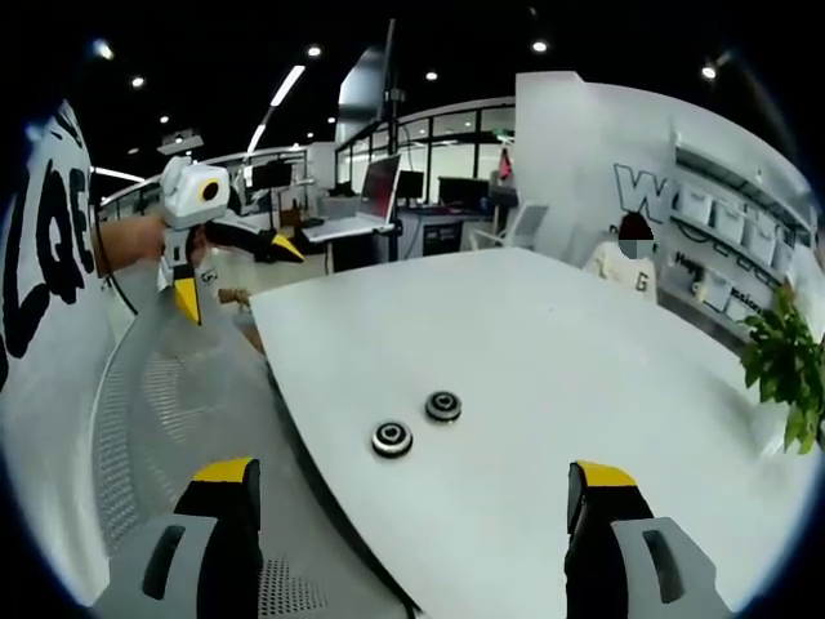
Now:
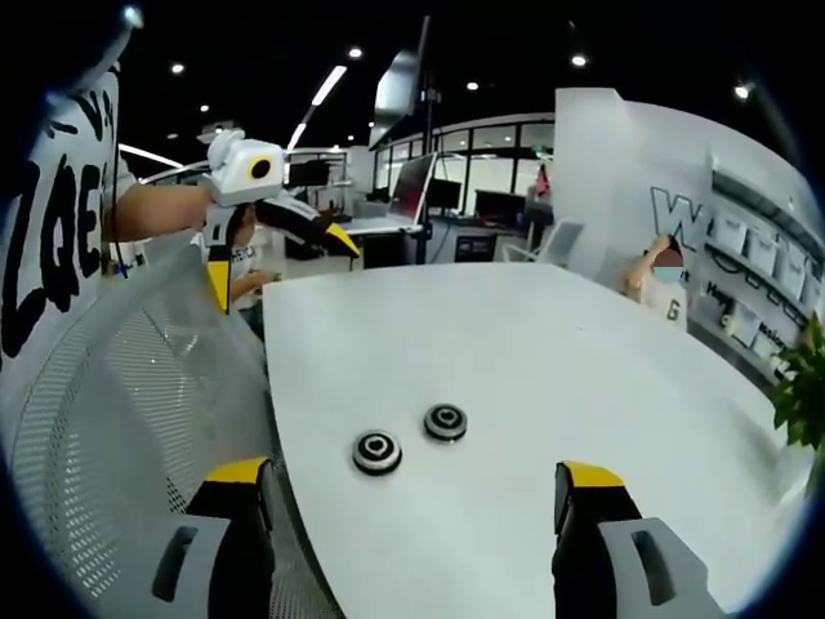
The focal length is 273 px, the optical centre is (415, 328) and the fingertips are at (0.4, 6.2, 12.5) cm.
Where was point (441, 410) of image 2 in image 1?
[439, 396]
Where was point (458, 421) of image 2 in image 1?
[453, 404]
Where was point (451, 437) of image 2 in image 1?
[449, 418]
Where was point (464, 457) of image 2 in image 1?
[464, 435]
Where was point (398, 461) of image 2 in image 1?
[410, 444]
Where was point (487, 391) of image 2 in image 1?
[475, 376]
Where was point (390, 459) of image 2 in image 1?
[404, 443]
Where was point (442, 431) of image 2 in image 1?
[441, 414]
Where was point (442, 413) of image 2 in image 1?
[440, 399]
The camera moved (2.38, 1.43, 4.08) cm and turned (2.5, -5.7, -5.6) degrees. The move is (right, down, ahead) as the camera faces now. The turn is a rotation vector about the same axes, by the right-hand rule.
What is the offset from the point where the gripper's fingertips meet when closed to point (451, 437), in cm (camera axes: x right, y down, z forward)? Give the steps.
Match in image 1: (449, 418)
Lens distortion: too large to triangulate
Depth ≈ 24.5 cm
Right of the camera ≈ 3.5 cm
Down from the camera ≈ 10.5 cm
Offset = (right, down, depth) - fingertips = (3.5, 10.5, 24.5) - (0.4, 6.2, 12.5) = (3.1, 4.3, 12.0) cm
Would the fingertips close on that exact spot? no
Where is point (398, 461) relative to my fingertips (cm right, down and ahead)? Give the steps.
Match in image 1: (410, 444)
Lens distortion: small
Without the rotation = (410, 444) rotated by (-2.5, 5.7, 5.6) degrees = (425, 459)
Parallax in x = 425 - 398 = 27 px
Pixels from centre = 425 - 415 = 10 px
Depth = (focal length × move right - pixels from centre × move ahead) / parallax = (273 × 2.38 - 10 × 4.08) / 27 = (649.74 - 40.8) / 27 = 608.94 / 27 = 22.6 cm
Right of the camera ≈ -1.5 cm
Down from the camera ≈ 12.0 cm
Offset = (right, down, depth) - fingertips = (-1.5, 12.0, 22.6) - (0.4, 6.2, 12.5) = (-1.9, 5.8, 10.1) cm
Would the fingertips close on that exact spot? no
